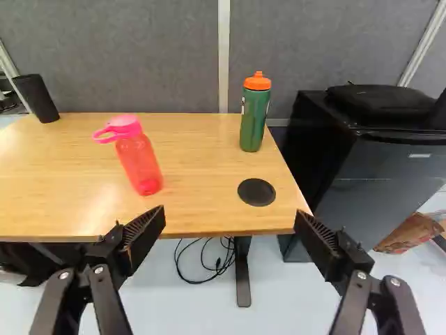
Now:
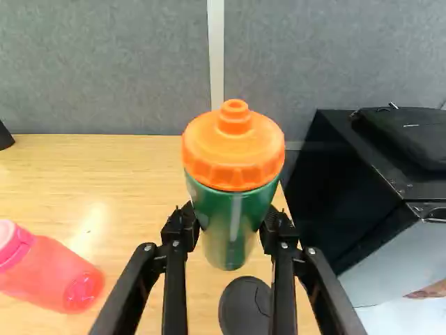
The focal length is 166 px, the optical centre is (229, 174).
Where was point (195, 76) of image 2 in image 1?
[207, 65]
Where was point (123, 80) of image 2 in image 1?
[153, 68]
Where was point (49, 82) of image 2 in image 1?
[94, 68]
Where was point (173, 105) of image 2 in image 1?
[189, 88]
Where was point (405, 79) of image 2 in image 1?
[363, 66]
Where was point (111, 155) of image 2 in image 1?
[143, 124]
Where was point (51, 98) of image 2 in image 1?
[93, 82]
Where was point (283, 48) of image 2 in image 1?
[271, 44]
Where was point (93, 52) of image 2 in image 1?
[132, 46]
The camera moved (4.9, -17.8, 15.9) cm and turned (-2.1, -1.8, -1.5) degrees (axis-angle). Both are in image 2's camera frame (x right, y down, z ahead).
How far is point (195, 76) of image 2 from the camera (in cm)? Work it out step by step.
In image 1: (207, 65)
Lens distortion: small
With the camera's turn undone = (207, 65) rotated by (2.1, 1.8, 1.5) degrees = (215, 56)
Disparity in x = 215 − 195 = 20 px
Pixels from centre = 215 − 229 = -14 px
Depth = (focal length × move right − pixels from centre × move ahead) / disparity = (166 × 4.9 − (-14) × 15.9) / 20 = (813.4 − (-222.6)) / 20 = 1036 / 20 = 51.8 cm
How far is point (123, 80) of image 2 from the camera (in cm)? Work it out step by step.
In image 1: (153, 68)
Lens distortion: small
With the camera's turn undone = (153, 68) rotated by (2.1, 1.8, 1.5) degrees = (160, 59)
Disparity in x = 160 − 123 = 37 px
Pixels from centre = 160 − 229 = -69 px
Depth = (focal length × move right − pixels from centre × move ahead) / disparity = (166 × 4.9 − (-69) × 15.9) / 37 = (813.4 − (-1097.1)) / 37 = 1910.5 / 37 = 51.6 cm
